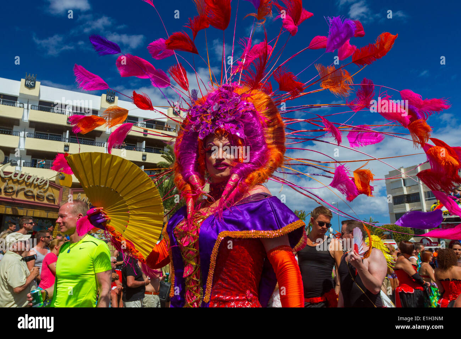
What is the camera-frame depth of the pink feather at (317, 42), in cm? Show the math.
Opposite edges: (309, 43), (326, 42)
Actual size parallel to the image plane ≈ 12.2 cm
Apparent size = √((326 − 309)² + (43 − 42)²) = 17 px
Focal length ≈ 330 px
Distance = focal length × actual size ÷ apparent size = 330 × 12.2 ÷ 17 = 236.8 cm
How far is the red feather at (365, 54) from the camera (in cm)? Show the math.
Opposite edges: (351, 58), (376, 58)
Actual size parallel to the image plane ≈ 15.8 cm
Apparent size = 376 − 351 = 25 px
Distance = focal length × actual size ÷ apparent size = 330 × 15.8 ÷ 25 = 208.6 cm
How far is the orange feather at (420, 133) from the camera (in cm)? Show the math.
Opposite edges: (412, 121), (422, 147)
Actual size parallel to the image plane ≈ 16.8 cm
Apparent size = √((422 − 412)² + (147 − 121)²) = 28 px
Distance = focal length × actual size ÷ apparent size = 330 × 16.8 ÷ 28 = 198.0 cm
